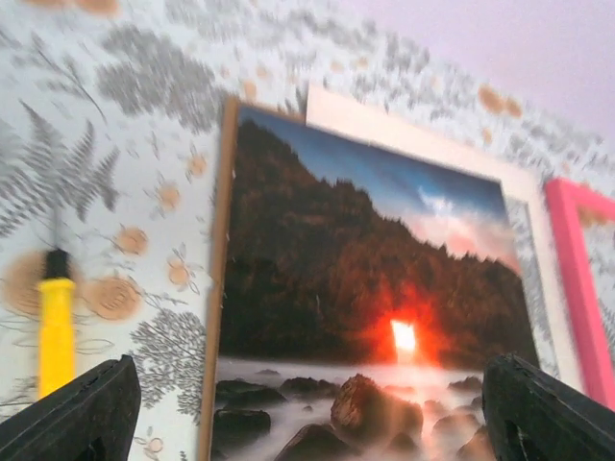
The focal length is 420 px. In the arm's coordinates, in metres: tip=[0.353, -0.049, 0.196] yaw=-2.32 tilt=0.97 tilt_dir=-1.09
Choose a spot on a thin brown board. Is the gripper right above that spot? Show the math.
Thin brown board: at (233, 103)
Going straight down, the gripper lands at: (175, 411)
Offset right in the image ~ 0.016 m
Offset up in the image ~ 0.241 m
Image right, in the arm's axes = (cos(yaw), sin(yaw)) = (cos(-2.32), sin(-2.32)) = (-0.681, -0.732)
Image up, in the arm's axes = (-sin(yaw), cos(yaw)) = (0.732, -0.681)
Move = offset right * image right + offset up * image up = 0.016 * (-0.681, -0.732) + 0.241 * (0.732, -0.681) = (0.166, -0.176) m
Goal = tip + move = (0.353, -0.049) + (0.166, -0.176) = (0.519, -0.225) m
Distance to move = sqrt(0.166**2 + (-0.176)**2) = 0.242 m
Lined up (within 0.02 m)? 0.242 >= 0.02, so no
